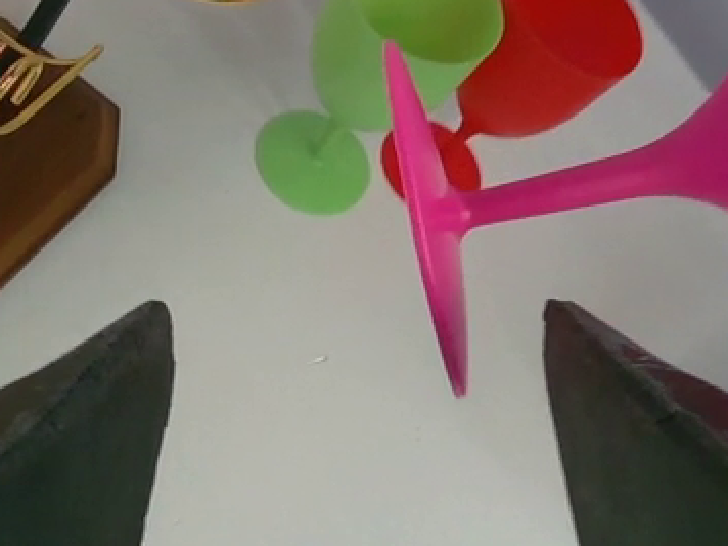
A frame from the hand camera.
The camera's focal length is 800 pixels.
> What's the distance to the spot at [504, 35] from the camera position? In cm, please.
39.0
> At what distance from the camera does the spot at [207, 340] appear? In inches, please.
17.2
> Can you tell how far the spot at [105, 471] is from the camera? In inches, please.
4.5
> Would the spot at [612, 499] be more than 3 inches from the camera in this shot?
yes
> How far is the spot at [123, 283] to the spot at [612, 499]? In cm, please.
36.0
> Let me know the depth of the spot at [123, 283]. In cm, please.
43.2
